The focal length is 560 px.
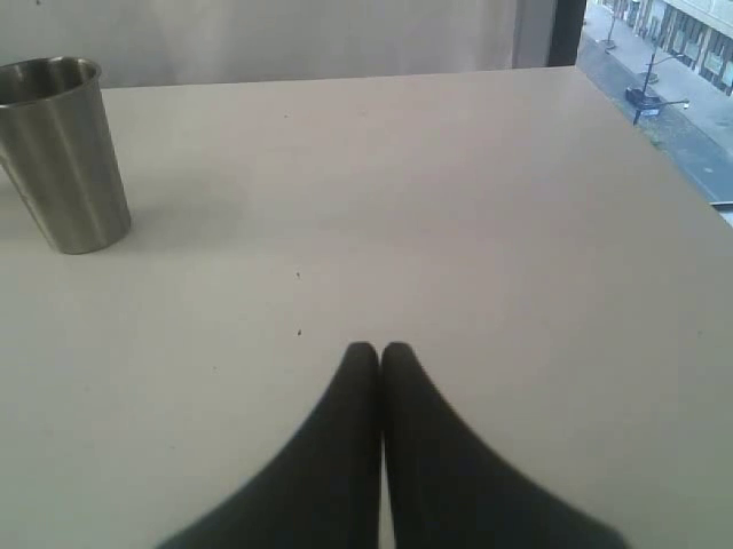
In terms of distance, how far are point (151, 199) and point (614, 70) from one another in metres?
2.40

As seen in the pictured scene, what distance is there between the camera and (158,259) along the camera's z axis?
42.7cm

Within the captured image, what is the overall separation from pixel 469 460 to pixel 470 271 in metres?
0.34

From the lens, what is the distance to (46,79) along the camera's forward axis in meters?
0.42

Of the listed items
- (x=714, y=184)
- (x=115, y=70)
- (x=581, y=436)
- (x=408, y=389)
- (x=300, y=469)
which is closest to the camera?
(x=300, y=469)

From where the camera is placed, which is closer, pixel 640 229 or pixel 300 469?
pixel 300 469

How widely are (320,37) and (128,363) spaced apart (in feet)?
1.87

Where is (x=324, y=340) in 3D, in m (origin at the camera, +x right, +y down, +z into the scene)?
(-0.025, 0.057, 0.352)

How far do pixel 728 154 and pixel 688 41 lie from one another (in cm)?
61.4

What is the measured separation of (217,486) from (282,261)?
0.18m

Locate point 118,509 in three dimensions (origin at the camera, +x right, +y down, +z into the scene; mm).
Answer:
(-115, 122, 267)

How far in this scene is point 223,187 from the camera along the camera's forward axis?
516mm

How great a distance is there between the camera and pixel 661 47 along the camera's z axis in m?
2.46

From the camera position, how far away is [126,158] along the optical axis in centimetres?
56.5

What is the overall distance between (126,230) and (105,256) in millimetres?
32

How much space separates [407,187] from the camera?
0.51 metres

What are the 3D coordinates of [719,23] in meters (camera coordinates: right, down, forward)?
(1.372, -0.876, 2.199)

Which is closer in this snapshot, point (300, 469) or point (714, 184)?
point (300, 469)

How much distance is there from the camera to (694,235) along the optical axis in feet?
1.44

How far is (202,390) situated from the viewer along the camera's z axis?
1.059ft

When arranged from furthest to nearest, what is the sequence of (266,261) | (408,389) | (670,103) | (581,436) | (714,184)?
1. (670,103)
2. (714,184)
3. (266,261)
4. (581,436)
5. (408,389)

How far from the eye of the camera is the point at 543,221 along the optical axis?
0.46 metres

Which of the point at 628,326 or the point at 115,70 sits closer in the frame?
the point at 628,326
